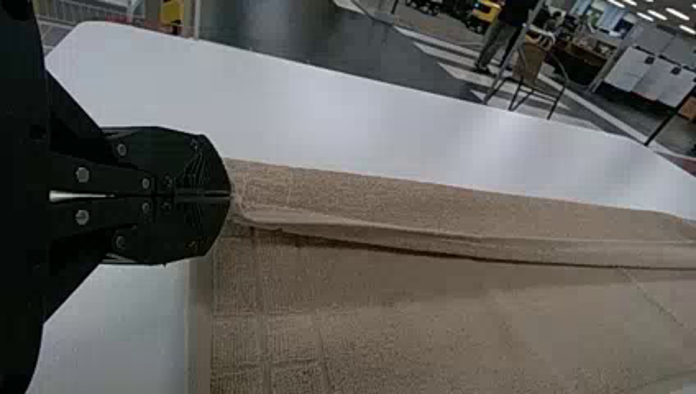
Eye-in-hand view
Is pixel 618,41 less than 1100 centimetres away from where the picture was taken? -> yes
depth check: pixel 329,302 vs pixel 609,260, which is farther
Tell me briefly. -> Pixel 609,260, by depth.
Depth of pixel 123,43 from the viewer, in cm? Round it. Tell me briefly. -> Somewhere near 42 centimetres.
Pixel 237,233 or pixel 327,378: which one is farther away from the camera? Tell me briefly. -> That would be pixel 237,233.
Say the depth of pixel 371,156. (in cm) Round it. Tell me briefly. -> Estimated at 40 centimetres.
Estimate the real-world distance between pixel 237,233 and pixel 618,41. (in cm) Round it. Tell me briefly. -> Estimated: 986 centimetres.
